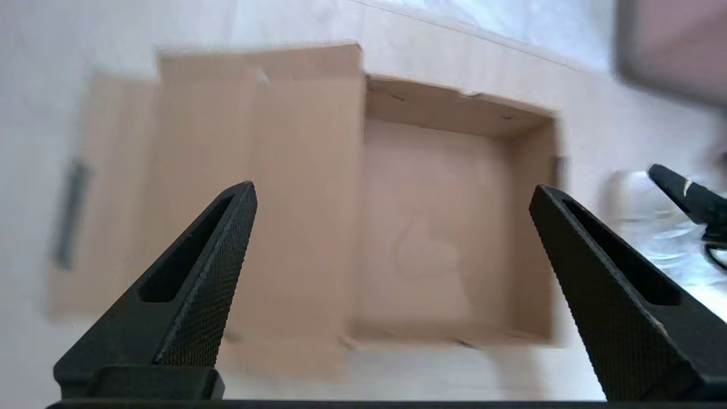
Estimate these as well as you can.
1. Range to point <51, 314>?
About 50.6 centimetres.
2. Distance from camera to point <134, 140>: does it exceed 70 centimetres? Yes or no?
No.
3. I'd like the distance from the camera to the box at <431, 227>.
About 61.7 centimetres.
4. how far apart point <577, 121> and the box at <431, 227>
About 38.3 centimetres.
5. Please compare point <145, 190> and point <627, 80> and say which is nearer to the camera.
Point <145, 190>.
